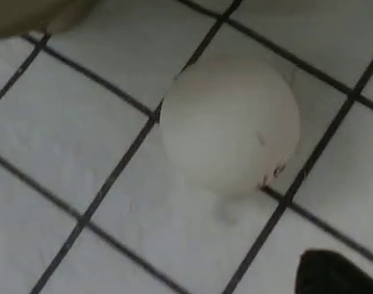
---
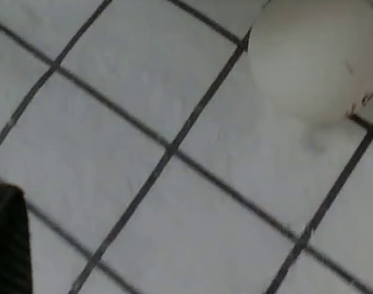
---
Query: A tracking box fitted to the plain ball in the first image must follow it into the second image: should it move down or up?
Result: Up
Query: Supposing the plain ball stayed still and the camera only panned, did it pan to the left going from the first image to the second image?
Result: Yes
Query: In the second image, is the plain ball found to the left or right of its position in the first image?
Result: Right
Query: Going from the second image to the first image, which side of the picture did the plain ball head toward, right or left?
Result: Left
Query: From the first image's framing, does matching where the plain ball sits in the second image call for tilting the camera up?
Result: No
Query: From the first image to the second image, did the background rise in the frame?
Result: Yes
